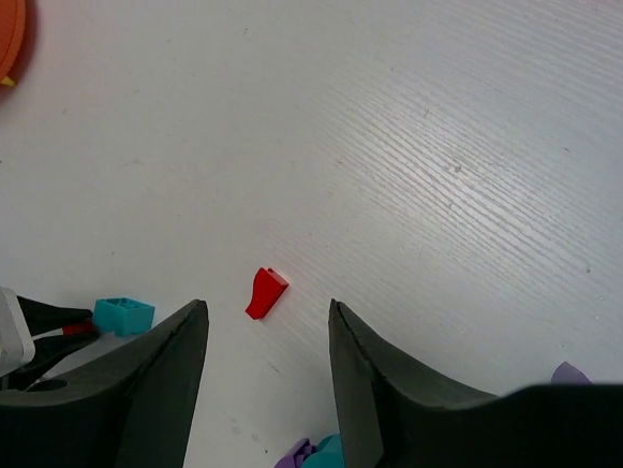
Suppose a grasp at the current spot misses the teal plastic brick at (127, 317). Seen from the camera, which side of the teal plastic brick at (127, 317) did the empty grasp land on, right or left? Format: JSON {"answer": "right"}
If the teal plastic brick at (127, 317) were exchanged with the small red lego at (269, 284), would the teal plastic brick at (127, 317) have to travel rightward in the camera's view? Format: JSON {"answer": "yes"}
